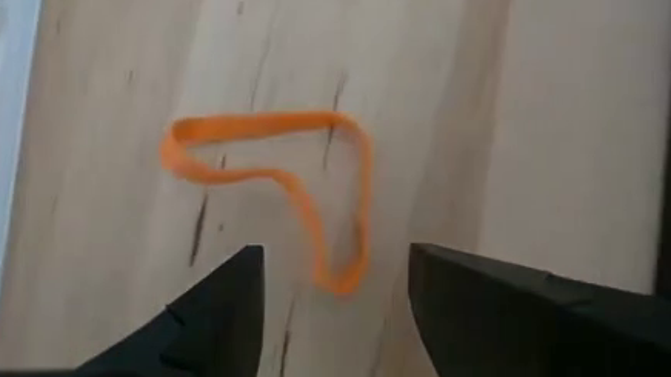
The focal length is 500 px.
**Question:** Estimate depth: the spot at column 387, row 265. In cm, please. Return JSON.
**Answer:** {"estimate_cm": 13.8}

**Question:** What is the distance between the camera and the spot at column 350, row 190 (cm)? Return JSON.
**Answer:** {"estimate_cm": 13.9}

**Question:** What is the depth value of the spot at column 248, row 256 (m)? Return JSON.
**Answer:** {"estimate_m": 0.092}

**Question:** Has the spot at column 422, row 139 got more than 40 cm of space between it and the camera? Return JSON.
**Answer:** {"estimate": false}

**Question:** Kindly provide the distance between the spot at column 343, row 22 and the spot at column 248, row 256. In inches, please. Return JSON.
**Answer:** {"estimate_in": 3.2}

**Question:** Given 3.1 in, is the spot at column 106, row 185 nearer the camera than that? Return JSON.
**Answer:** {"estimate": false}

